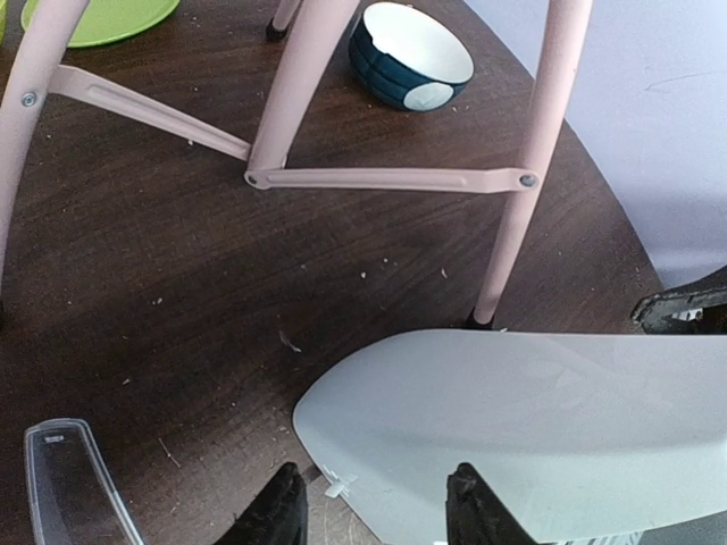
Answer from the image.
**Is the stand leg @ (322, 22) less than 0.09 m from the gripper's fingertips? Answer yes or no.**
no

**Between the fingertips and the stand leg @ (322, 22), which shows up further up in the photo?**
the stand leg @ (322, 22)

